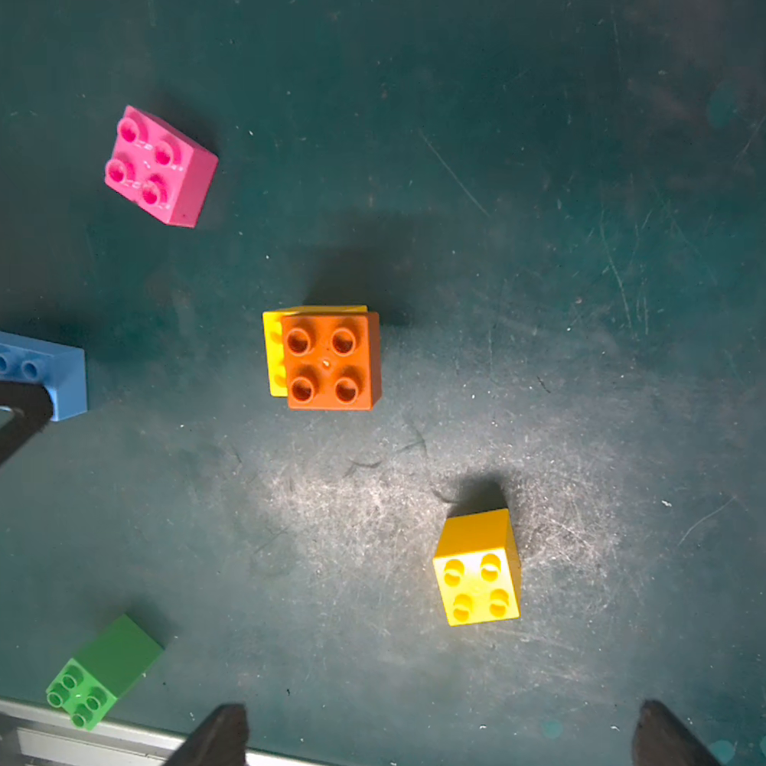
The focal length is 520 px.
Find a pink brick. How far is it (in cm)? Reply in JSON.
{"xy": [161, 166], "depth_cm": 21.2}
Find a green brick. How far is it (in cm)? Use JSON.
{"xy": [102, 672], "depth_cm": 28.0}
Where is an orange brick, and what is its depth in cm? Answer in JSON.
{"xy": [331, 360], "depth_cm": 18.6}
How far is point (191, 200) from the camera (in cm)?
22.7
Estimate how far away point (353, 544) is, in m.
0.271
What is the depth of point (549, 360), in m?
0.230
